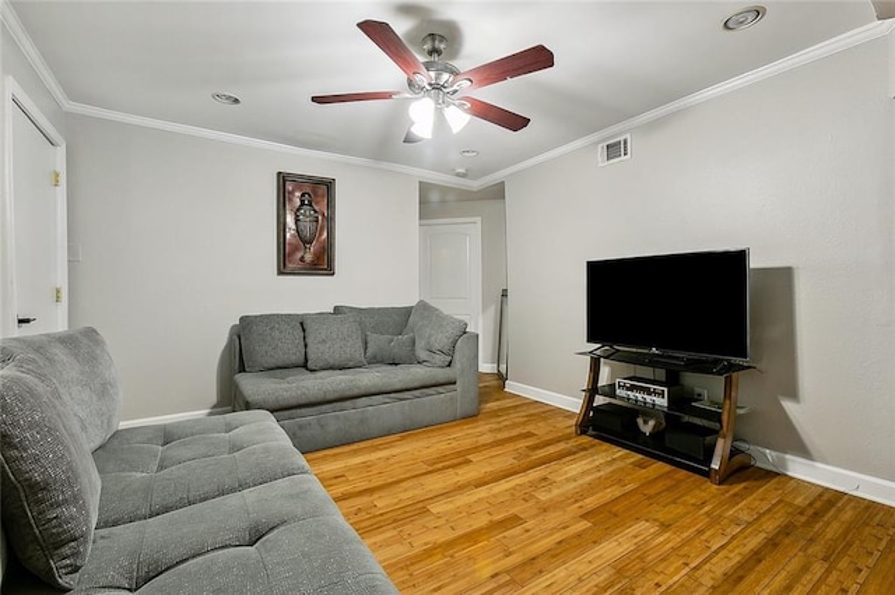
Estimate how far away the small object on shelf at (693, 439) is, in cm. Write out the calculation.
Endpoints: (663, 431), (715, 446)
Real size ≈ 33.7 cm
Apparent size = √((715 - 663)² + (446 - 431)²) = 54 px
Focal length ≈ 410 px
Depth = focal length × real size / apparent size = 410 × 33.7 / 54 = 255.9 cm
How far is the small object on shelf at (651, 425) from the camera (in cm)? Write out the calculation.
Endpoints: (636, 423), (666, 423)
Real size ≈ 21.2 cm
Apparent size = 666 - 636 = 30 px
Depth = focal length × real size / apparent size = 410 × 21.2 / 30 = 289.7 cm
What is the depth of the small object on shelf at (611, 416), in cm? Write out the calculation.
Endpoints: (590, 416), (637, 419)
Real size ≈ 34.7 cm
Apparent size = √((637 - 590)² + (419 - 416)²) = 47 px
Depth = focal length × real size / apparent size = 410 × 34.7 / 47 = 302.7 cm
